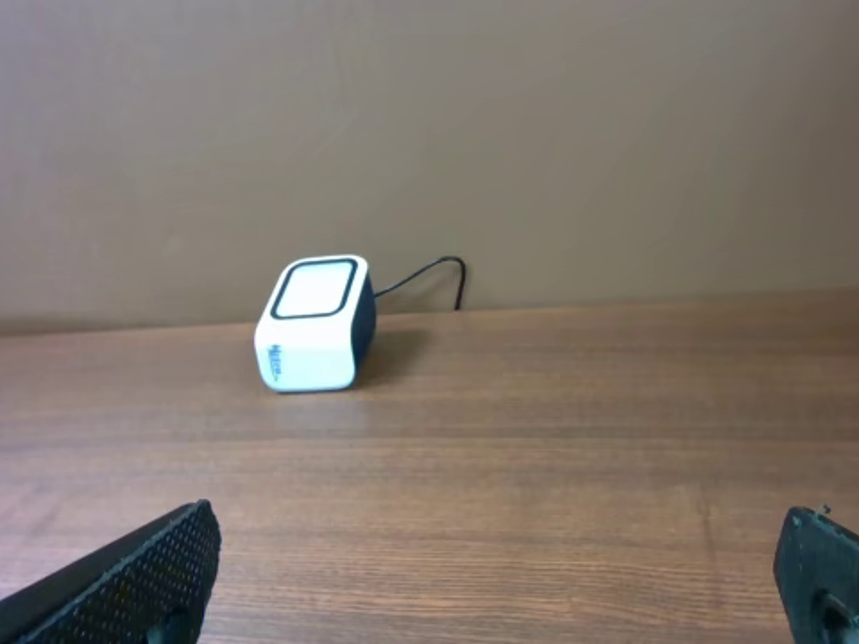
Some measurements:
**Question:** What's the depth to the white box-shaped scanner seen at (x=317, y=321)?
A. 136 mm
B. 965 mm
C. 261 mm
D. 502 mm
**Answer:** D.

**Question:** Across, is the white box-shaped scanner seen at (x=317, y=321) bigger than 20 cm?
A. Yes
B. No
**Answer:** B.

